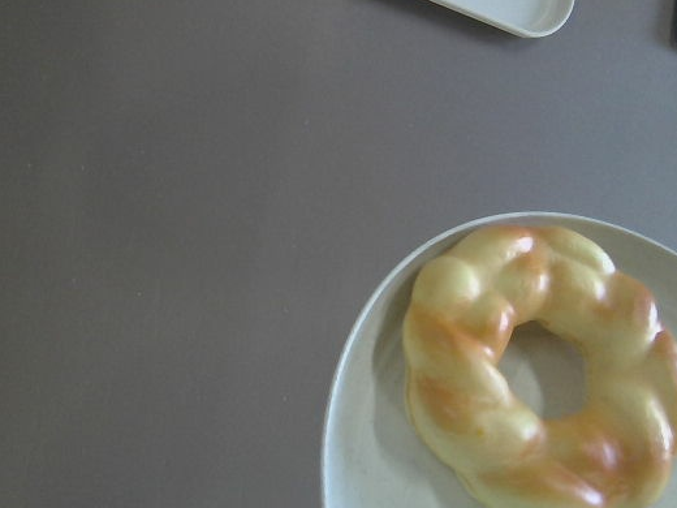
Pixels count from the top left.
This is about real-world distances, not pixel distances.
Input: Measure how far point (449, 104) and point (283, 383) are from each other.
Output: ~8.1 inches
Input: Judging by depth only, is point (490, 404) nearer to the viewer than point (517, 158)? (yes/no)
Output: Yes
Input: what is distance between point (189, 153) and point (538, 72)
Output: ~9.6 inches
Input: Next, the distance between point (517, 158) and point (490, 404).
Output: ~10.3 inches
